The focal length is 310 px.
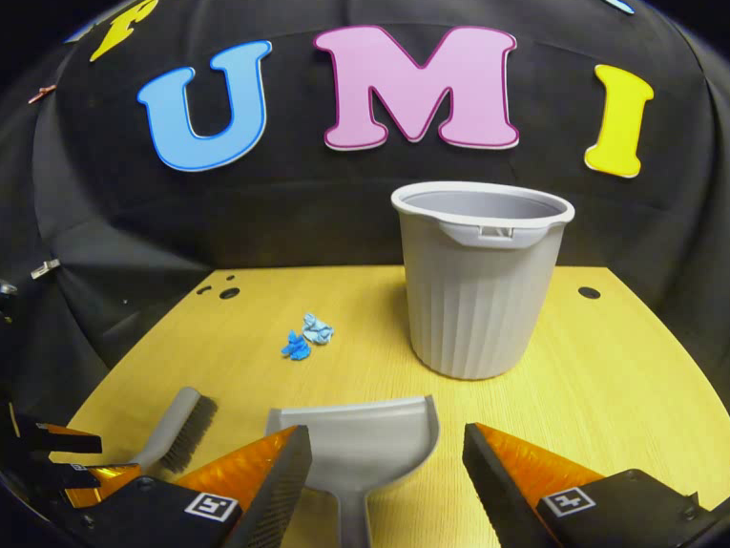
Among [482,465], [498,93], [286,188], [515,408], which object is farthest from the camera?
[286,188]

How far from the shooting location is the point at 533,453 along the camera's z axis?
8.7 cm

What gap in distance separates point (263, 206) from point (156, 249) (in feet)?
1.247

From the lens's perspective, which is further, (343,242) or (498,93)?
(343,242)

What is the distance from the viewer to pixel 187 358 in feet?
1.482

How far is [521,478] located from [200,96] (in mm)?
749

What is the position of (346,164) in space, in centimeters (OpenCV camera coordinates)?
(-3.6, -23.5, 54.4)

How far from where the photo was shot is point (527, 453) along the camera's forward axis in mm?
89

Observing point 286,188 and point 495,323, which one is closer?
point 495,323

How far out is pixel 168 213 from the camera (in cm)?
64.7

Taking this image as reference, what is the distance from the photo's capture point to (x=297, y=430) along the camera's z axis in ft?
0.424

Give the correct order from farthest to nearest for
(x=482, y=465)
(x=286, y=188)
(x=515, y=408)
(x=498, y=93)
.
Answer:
1. (x=286, y=188)
2. (x=498, y=93)
3. (x=515, y=408)
4. (x=482, y=465)

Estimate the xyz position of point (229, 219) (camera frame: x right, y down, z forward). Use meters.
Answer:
(-0.313, -0.148, 0.648)

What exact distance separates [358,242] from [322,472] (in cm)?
50.4

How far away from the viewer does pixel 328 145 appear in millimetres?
518

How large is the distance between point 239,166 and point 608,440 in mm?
792

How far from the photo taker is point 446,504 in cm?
19.4

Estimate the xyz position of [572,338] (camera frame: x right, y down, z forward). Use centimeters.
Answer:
(32.0, 10.7, 38.3)

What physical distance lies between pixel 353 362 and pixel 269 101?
55.1 centimetres

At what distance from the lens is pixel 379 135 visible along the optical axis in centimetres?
49.9

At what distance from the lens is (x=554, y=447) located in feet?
0.734

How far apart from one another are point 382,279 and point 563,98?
0.570m
